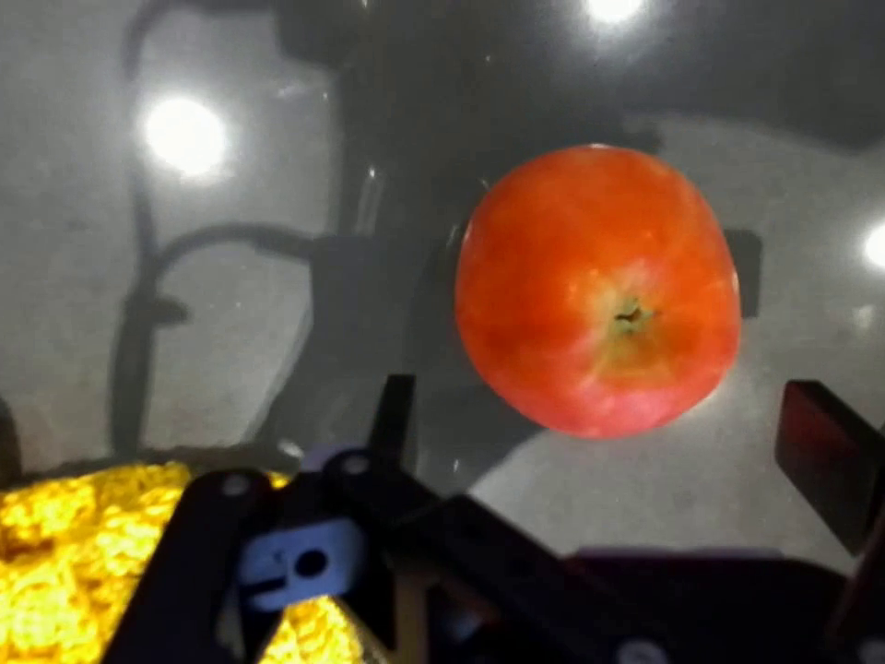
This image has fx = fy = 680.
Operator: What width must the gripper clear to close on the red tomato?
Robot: 3.0 in
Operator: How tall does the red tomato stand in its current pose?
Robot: 3.4 in
